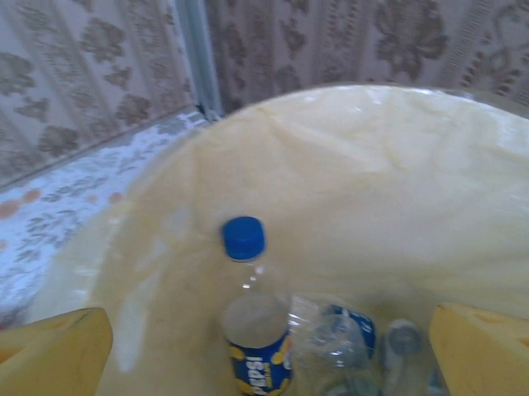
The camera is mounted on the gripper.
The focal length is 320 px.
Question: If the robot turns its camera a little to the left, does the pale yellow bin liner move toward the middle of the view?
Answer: no

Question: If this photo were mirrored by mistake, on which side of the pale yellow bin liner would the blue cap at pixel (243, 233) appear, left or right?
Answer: right

